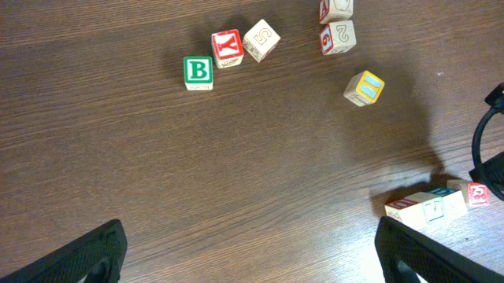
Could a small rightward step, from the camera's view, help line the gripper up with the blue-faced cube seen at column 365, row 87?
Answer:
yes
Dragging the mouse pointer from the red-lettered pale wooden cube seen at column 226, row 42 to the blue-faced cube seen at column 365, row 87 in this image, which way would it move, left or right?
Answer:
right
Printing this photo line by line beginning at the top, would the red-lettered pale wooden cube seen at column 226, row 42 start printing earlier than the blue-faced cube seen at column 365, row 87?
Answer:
yes
